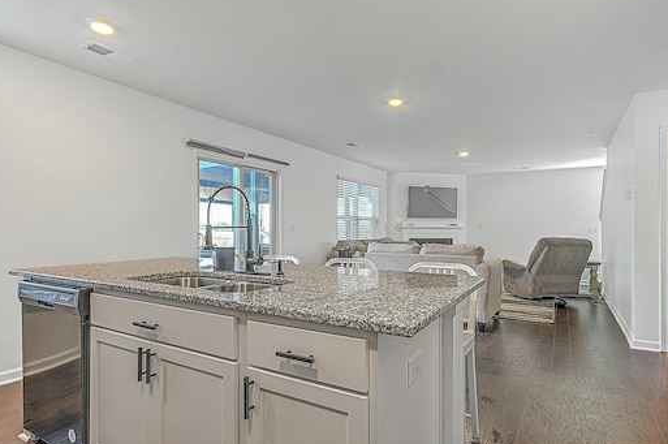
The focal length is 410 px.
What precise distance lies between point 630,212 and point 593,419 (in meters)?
2.53

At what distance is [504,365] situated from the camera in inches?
129

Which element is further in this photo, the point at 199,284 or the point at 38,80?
the point at 38,80

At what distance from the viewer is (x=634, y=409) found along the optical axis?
2.47m

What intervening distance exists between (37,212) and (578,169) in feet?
29.7

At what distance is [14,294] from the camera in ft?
9.63

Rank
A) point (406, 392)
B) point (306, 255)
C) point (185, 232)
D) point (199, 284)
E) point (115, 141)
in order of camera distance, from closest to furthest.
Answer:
point (406, 392) → point (199, 284) → point (115, 141) → point (185, 232) → point (306, 255)

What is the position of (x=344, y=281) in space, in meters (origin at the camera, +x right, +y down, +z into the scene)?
(0.04, 0.26, 1.78)

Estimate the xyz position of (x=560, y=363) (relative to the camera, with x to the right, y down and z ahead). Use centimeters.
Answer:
(184, 116, 333)

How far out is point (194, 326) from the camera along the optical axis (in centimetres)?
142

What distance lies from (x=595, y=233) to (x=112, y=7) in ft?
29.2

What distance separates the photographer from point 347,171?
285 inches

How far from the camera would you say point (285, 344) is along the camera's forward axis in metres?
1.21

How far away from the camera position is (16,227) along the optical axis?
292 centimetres

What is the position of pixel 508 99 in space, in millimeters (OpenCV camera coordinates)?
(1657, -1158, 3980)

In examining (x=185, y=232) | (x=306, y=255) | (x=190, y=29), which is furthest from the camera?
(x=306, y=255)

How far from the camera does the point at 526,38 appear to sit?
8.94 feet

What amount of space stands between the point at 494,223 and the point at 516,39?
7.14 m

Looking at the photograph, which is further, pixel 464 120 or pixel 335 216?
pixel 335 216

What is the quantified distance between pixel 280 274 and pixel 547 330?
3.68 m

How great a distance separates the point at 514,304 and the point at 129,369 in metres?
5.42

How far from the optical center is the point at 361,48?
288 cm

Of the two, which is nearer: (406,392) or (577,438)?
(406,392)
